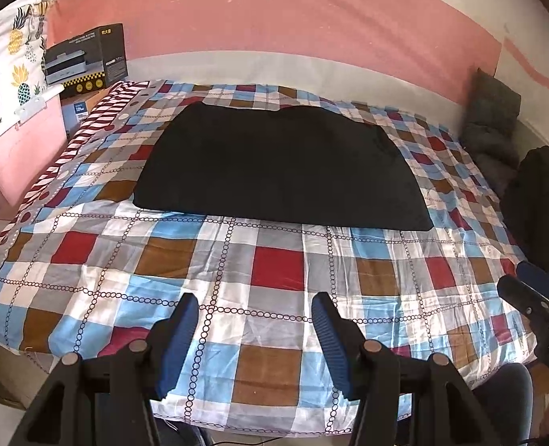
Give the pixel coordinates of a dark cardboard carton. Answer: (90, 60)
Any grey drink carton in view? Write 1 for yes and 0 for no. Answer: 0
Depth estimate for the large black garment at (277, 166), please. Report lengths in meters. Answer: 0.413 meters
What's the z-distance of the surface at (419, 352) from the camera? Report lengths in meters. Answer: 0.261 meters
